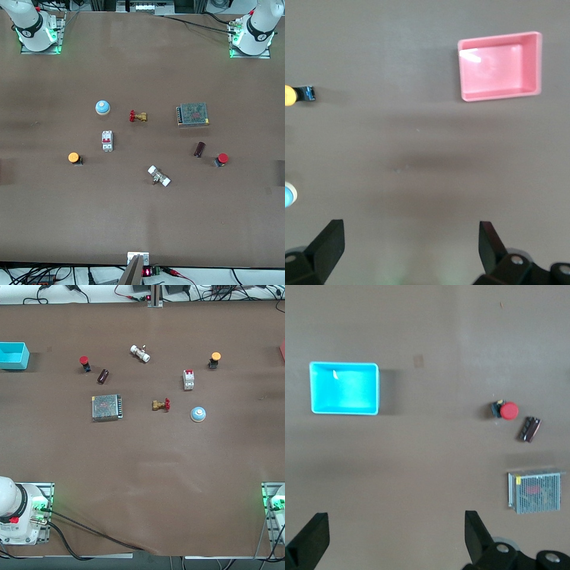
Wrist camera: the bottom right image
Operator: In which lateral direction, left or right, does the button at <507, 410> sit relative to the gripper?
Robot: right
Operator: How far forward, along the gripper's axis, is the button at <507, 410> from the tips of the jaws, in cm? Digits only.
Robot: 33.5
